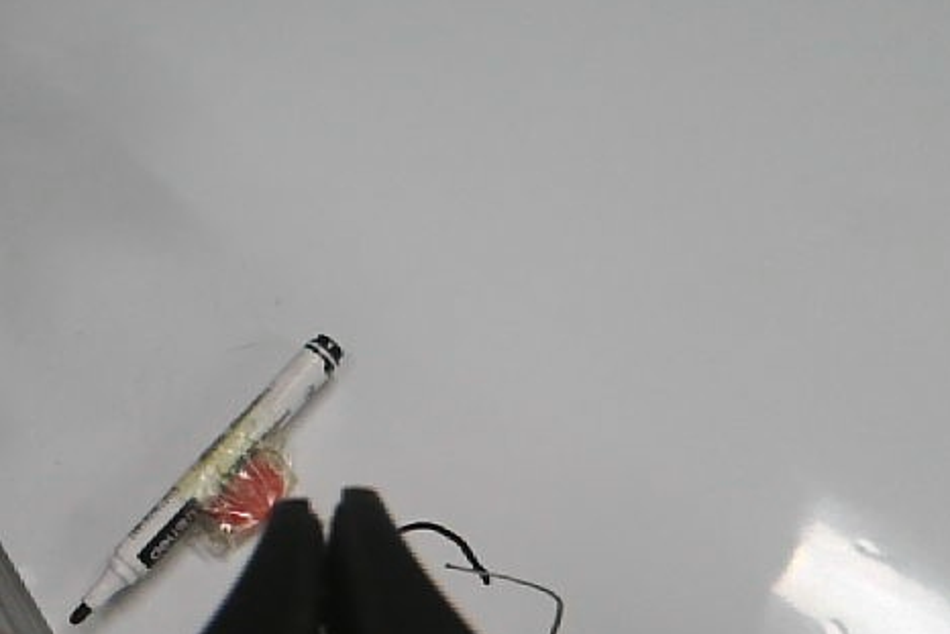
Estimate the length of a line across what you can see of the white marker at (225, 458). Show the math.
True size ≈ 14.1 cm
Edge pixels: (72, 623), (334, 343)
Apparent size = √((334 − 72)² + (623 − 343)²) = 383 px
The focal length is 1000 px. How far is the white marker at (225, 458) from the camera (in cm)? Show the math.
Depth = focal length × true size ÷ apparent size = 1000 × 14.1 ÷ 383 = 36.8 cm
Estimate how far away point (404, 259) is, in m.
0.430
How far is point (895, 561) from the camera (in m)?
0.318
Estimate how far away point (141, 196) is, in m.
0.486
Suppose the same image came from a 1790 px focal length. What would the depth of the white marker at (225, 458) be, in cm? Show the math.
Depth = focal length × true size ÷ apparent size = 1790 × 14.1 ÷ 383 = 65.9 cm
